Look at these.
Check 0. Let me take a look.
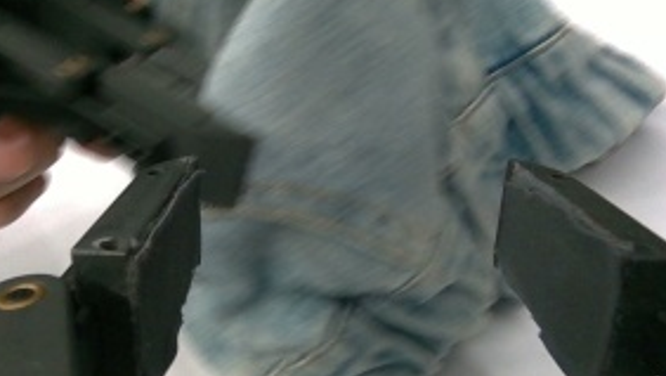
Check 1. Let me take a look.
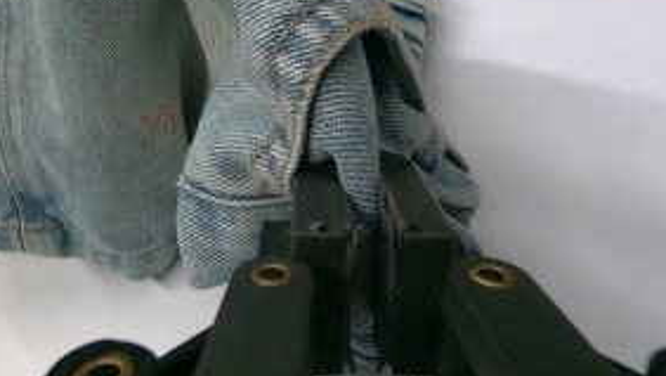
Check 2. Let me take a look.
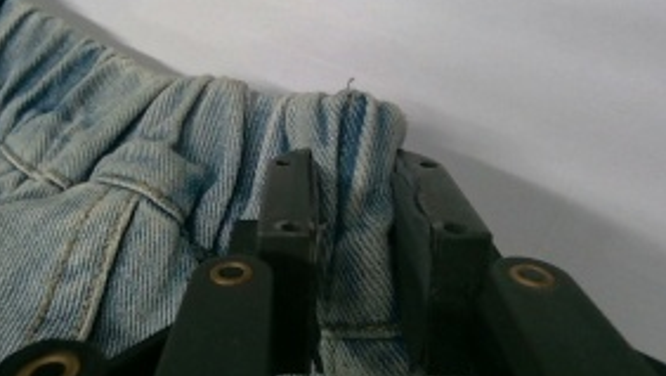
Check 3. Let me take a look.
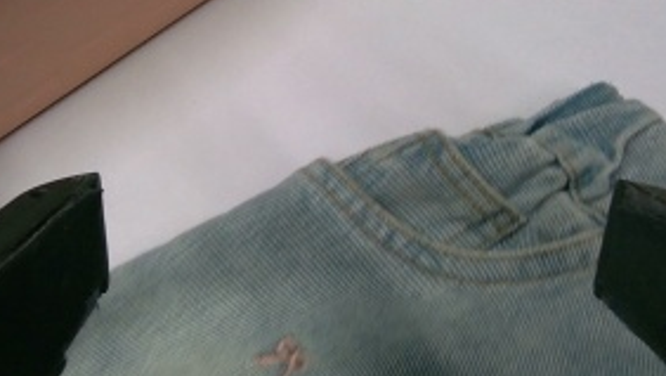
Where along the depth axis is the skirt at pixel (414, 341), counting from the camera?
roughly 0.159 m

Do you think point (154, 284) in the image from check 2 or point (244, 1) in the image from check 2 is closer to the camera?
point (154, 284) in the image from check 2

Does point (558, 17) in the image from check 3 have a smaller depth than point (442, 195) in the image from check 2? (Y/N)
N

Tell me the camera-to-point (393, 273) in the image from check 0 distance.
roughly 0.163 m

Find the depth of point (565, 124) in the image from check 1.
roughly 0.206 m

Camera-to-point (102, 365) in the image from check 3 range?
roughly 0.187 m

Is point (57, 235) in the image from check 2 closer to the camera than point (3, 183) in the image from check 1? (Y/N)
Y

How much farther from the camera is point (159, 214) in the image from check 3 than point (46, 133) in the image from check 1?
0.041 m

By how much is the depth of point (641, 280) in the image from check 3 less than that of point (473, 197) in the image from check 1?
0.083 m

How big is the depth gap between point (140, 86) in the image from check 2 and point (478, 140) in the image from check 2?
roughly 0.028 m

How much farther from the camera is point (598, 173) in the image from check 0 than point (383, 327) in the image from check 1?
0.145 m

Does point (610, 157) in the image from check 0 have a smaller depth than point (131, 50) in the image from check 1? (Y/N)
N

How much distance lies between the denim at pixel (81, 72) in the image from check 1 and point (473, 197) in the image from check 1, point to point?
roughly 0.132 m

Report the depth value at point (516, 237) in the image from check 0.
roughly 0.095 m

